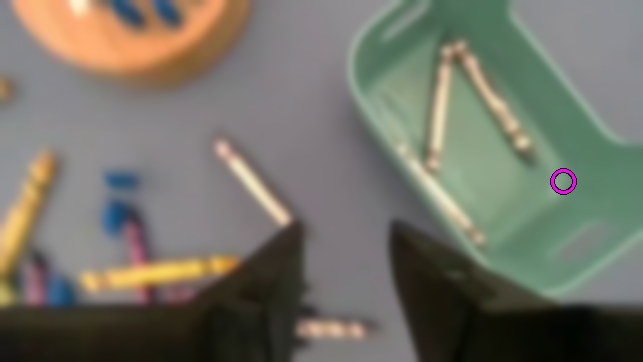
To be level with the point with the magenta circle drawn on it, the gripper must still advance 4 inches.
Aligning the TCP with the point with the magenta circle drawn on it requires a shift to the right.
